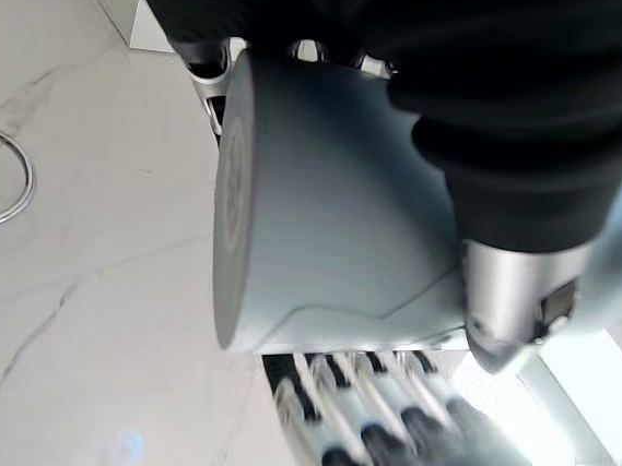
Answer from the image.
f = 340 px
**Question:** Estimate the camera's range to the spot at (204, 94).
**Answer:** approximately 0.123 metres

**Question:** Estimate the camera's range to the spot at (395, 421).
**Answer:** approximately 0.131 metres

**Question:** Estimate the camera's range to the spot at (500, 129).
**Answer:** approximately 0.050 metres

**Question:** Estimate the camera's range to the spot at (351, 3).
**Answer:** approximately 0.056 metres

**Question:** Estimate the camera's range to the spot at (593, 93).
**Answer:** approximately 0.041 metres

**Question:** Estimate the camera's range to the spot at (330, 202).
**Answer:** approximately 0.074 metres

